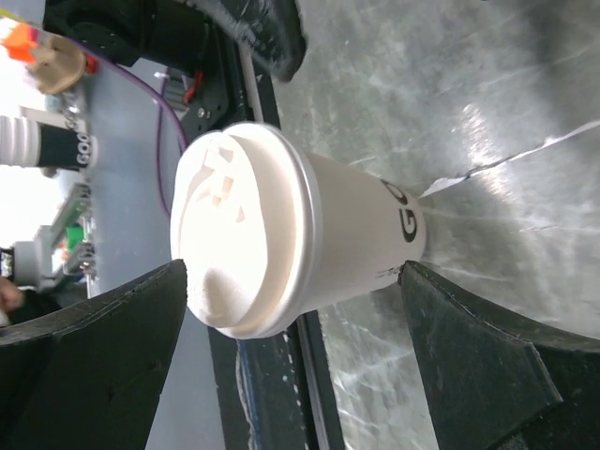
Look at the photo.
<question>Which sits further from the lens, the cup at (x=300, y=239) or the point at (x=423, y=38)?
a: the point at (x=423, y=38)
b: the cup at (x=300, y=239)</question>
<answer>a</answer>
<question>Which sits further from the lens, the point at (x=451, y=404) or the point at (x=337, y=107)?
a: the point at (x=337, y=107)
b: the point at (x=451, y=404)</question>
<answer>a</answer>
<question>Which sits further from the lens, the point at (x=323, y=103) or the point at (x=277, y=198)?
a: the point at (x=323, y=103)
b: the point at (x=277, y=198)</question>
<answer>a</answer>
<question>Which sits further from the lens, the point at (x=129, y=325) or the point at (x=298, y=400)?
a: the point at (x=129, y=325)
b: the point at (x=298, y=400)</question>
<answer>b</answer>
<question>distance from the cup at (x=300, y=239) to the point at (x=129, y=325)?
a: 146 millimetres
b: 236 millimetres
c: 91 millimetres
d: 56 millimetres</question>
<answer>d</answer>
